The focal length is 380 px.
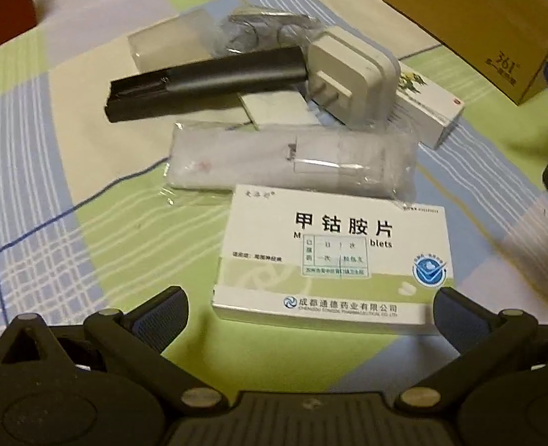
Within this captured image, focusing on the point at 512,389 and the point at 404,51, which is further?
the point at 404,51

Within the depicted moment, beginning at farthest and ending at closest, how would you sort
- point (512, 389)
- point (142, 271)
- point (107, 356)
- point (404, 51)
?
point (404, 51) → point (142, 271) → point (107, 356) → point (512, 389)

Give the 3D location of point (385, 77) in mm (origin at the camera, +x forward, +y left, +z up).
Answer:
(209, -67, 88)

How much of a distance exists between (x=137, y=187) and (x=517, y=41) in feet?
1.063

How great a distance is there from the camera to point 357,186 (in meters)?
0.206

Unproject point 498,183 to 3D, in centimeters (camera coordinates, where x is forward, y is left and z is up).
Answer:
(23.7, -16.2, 2.7)

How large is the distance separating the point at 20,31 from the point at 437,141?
446mm

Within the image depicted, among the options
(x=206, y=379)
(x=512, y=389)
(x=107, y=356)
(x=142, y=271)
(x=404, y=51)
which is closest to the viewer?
(x=512, y=389)

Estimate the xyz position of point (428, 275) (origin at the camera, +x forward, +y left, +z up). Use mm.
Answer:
(176, -77, -27)

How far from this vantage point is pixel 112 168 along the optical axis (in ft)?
0.771

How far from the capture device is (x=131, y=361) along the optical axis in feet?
0.247

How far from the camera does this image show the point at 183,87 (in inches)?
9.76

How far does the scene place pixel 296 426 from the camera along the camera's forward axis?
5.5cm

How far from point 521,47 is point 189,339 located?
336mm

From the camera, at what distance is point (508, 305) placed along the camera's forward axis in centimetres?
19.2

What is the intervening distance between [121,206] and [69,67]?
0.173 metres

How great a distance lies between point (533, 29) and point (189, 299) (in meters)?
0.327

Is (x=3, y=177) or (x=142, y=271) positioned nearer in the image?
(x=142, y=271)

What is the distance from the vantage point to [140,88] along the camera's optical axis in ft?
0.824

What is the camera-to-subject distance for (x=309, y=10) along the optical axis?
0.338m

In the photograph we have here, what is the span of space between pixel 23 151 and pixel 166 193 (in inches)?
5.24

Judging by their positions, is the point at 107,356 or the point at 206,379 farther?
the point at 206,379

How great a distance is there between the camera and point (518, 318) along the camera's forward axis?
0.083m
